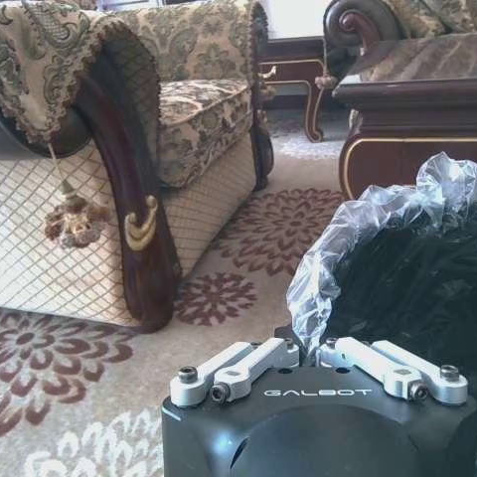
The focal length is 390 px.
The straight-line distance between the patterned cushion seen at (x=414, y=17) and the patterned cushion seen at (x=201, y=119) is 127.6 cm.
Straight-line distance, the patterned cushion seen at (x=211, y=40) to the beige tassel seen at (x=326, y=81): 71.2 cm.
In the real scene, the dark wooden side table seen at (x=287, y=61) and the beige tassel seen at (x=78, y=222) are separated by 159.3 cm, point to point.
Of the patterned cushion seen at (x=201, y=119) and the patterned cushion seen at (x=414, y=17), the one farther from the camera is the patterned cushion seen at (x=414, y=17).
